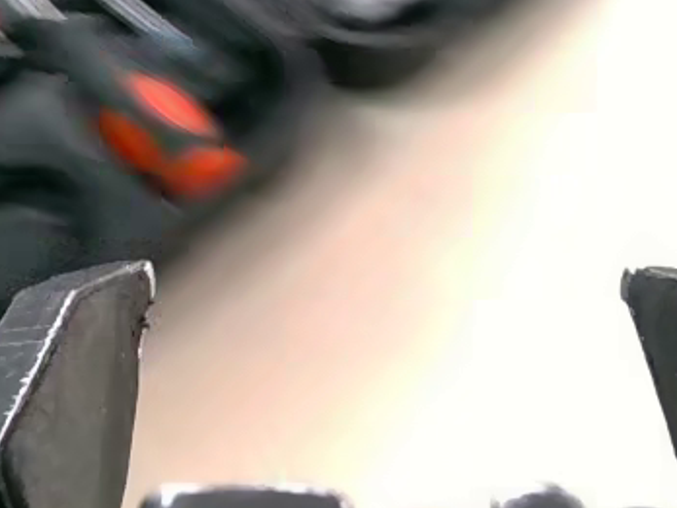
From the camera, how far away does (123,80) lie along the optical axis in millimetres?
241

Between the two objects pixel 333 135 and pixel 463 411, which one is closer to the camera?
pixel 463 411

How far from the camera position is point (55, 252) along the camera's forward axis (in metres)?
0.219

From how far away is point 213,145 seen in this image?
229 mm

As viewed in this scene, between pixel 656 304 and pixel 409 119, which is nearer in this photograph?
pixel 656 304

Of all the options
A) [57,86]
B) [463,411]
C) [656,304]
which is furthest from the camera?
[57,86]

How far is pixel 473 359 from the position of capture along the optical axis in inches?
8.33

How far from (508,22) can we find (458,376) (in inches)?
5.29

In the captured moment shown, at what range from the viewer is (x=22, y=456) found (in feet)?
0.199

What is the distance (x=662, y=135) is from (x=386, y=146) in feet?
0.284

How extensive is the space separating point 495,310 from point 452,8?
99 mm

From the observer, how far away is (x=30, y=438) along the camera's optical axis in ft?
0.204

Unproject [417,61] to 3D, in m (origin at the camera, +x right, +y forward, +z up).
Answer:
(0.025, 0.249, 0.062)

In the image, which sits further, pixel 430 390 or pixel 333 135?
pixel 333 135

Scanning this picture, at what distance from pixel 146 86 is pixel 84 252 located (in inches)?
2.30

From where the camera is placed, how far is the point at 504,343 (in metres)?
0.213

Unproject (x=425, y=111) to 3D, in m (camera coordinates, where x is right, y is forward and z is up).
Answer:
(0.029, 0.256, 0.047)

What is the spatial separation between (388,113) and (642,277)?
169mm

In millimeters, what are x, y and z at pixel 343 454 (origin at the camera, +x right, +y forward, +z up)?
(1, 201, -52)

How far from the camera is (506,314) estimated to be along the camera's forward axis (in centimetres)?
21.7

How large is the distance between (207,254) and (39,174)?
55mm

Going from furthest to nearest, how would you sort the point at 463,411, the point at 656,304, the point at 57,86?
the point at 57,86 > the point at 463,411 > the point at 656,304

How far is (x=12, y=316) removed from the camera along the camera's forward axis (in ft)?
0.244
